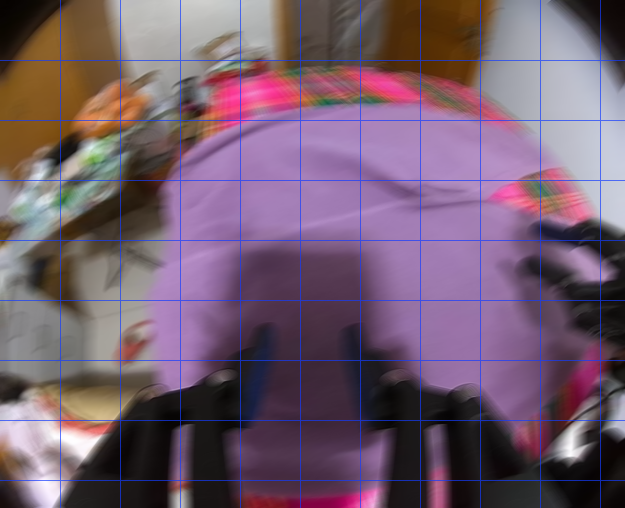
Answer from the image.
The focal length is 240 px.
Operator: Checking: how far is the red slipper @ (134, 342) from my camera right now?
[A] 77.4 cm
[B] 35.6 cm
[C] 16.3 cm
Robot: [A] 77.4 cm
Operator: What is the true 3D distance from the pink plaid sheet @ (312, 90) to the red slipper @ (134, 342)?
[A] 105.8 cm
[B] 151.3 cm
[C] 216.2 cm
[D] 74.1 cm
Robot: [A] 105.8 cm
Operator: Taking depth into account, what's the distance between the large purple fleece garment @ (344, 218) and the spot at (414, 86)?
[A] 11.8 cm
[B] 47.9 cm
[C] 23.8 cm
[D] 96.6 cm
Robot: [B] 47.9 cm
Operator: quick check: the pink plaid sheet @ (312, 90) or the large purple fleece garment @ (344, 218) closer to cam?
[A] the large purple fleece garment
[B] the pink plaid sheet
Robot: [A] the large purple fleece garment
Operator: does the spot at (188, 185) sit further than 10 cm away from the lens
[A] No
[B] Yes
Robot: [B] Yes
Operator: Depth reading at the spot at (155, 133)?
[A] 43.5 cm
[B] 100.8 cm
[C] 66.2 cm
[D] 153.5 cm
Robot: [B] 100.8 cm
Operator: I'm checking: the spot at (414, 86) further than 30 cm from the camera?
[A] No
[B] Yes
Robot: [B] Yes
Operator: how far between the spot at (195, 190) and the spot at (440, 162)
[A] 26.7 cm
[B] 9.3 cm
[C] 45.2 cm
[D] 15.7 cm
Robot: [A] 26.7 cm
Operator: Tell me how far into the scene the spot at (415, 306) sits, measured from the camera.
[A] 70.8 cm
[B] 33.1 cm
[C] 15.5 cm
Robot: [C] 15.5 cm
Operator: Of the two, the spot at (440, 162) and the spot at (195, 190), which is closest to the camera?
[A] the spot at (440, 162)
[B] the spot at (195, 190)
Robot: [B] the spot at (195, 190)
